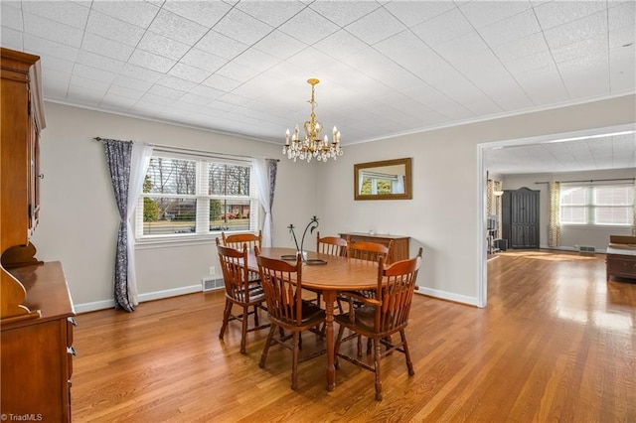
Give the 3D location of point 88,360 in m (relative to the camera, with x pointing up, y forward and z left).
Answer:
(-1.25, 2.60, 1.92)

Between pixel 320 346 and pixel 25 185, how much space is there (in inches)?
96.9

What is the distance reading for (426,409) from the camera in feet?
6.61

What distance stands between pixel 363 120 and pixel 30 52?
3.38m

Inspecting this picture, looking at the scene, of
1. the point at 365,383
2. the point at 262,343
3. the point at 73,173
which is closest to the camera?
the point at 365,383

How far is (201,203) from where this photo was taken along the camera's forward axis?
4.80 metres

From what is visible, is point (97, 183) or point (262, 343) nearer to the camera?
point (262, 343)

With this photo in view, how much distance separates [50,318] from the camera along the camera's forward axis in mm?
1331

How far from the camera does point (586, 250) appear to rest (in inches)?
368

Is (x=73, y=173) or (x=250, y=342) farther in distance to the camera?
(x=73, y=173)

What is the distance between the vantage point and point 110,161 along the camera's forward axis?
12.6ft

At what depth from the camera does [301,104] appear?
356 centimetres

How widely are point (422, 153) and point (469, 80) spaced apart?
1856 millimetres

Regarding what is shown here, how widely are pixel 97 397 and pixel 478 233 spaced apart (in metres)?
4.26

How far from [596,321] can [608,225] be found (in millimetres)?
7797

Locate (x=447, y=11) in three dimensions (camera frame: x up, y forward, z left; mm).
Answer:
(1208, 1871, -782)

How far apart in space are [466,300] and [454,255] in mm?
613

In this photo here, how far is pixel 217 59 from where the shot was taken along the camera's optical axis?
2.50 meters

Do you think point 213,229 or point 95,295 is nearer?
point 95,295

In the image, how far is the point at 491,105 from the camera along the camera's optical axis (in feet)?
11.8

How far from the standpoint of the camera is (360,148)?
18.3ft

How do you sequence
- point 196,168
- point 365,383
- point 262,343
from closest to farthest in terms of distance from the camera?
point 365,383 → point 262,343 → point 196,168

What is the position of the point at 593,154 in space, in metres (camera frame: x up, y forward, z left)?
(1.21, 6.55, -5.83)
